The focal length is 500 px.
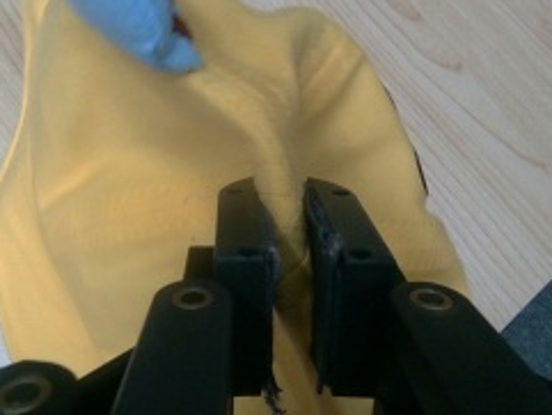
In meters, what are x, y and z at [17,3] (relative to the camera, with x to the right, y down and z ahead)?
(-0.118, -0.093, 0.215)

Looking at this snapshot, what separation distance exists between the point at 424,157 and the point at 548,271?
0.273 ft

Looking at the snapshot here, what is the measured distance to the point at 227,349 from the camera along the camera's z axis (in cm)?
6.2

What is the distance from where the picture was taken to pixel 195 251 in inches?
3.65

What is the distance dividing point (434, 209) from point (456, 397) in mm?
203

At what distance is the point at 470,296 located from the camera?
0.245 metres

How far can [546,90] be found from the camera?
27.7cm

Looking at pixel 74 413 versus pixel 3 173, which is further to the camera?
pixel 3 173

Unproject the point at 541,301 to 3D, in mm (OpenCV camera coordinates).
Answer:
(494, 176, 977)

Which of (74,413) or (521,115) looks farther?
(521,115)

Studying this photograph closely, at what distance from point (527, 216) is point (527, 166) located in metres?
0.026

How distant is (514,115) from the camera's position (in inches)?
10.60

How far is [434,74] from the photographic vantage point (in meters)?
0.262

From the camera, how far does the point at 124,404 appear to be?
0.052m

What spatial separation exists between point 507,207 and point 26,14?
248mm

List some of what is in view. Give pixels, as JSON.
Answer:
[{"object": "yellow bucket hat", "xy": [127, 189]}]

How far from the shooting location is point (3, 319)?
0.188m

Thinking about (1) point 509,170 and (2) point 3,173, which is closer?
(2) point 3,173
